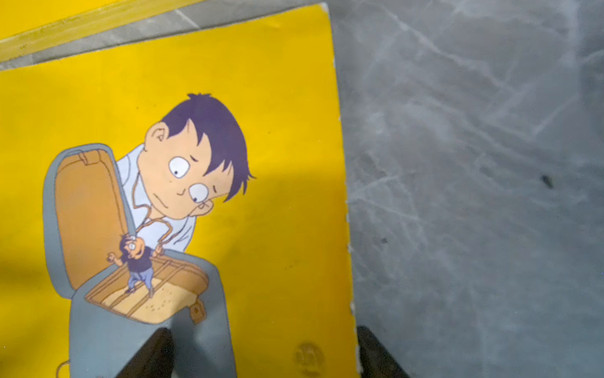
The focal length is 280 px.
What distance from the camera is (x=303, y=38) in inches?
3.74

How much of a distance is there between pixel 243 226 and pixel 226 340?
0.034 metres

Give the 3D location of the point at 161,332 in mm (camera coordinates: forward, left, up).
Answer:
(85, 45, -43)

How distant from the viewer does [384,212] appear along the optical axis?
105mm

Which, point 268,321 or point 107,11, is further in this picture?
point 107,11

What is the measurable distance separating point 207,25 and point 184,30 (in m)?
0.011

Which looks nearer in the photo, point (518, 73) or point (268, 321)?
point (268, 321)

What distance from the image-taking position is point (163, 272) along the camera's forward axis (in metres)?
0.090

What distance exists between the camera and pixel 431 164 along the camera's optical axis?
10.6 centimetres

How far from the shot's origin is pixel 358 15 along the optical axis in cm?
11.1

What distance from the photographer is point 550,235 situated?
0.338ft

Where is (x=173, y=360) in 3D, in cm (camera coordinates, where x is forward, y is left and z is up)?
(9.1, 4.4, -5.4)

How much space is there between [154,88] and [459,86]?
0.359 ft

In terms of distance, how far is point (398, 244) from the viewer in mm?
104

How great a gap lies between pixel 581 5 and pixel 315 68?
91mm

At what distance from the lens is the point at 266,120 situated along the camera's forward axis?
0.093 meters

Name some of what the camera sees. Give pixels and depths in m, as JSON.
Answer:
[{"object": "yellow book", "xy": [259, 83], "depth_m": 0.094}]
